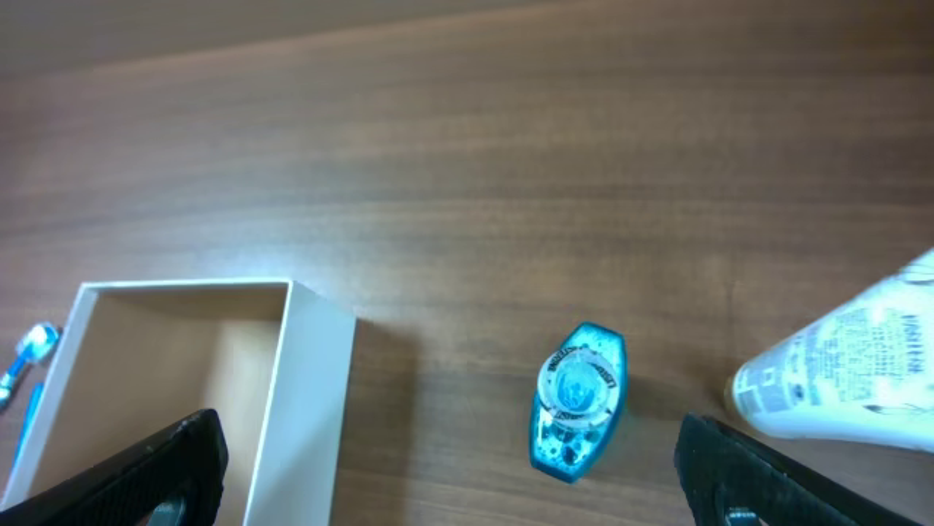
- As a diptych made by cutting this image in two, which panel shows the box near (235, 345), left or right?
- Left.
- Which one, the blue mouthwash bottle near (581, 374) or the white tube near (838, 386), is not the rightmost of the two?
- The blue mouthwash bottle.
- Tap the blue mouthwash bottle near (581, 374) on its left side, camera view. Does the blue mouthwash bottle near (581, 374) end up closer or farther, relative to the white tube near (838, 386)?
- Closer.
